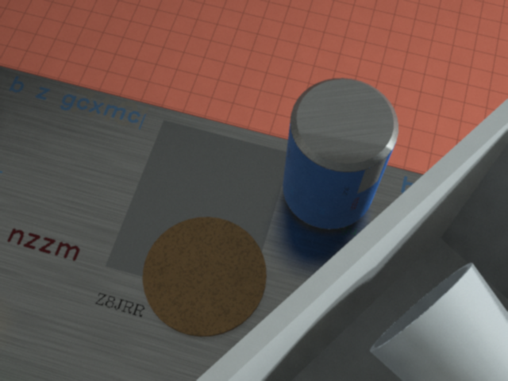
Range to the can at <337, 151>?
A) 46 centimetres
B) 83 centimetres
A

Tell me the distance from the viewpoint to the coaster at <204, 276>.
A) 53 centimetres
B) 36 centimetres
A

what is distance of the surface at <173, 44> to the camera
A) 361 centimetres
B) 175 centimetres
B

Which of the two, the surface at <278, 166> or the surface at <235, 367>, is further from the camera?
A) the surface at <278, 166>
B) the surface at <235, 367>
A

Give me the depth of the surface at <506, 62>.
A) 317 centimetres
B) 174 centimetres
B

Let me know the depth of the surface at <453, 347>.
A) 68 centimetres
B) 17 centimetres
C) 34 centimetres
C

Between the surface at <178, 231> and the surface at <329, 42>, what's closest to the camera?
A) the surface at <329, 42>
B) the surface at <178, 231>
B

